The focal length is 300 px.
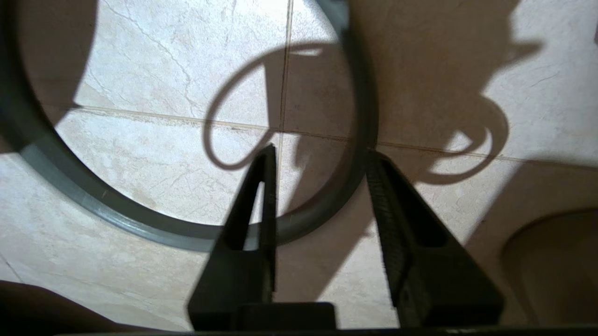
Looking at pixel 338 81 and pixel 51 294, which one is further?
pixel 51 294

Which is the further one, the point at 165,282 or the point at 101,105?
the point at 165,282

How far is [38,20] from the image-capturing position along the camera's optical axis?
0.187m

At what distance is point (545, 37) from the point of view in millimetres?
173

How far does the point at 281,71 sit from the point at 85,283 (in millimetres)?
371

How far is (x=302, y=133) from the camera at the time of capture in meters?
0.223

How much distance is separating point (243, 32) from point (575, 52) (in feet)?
0.651

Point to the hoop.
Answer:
(117, 209)

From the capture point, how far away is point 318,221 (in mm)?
258

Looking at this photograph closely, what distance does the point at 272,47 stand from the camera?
0.614 ft

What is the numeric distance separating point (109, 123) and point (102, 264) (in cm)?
20.1

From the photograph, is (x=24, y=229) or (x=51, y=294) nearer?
(x=24, y=229)

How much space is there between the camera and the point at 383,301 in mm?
351

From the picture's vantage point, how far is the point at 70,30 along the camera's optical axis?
189mm

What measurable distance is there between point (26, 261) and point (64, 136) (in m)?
0.222

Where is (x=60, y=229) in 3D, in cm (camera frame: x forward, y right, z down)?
(31.1, -24.9, 6.4)

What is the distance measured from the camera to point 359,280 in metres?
0.328

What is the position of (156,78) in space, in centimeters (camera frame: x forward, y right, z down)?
(20.5, -9.8, -6.2)
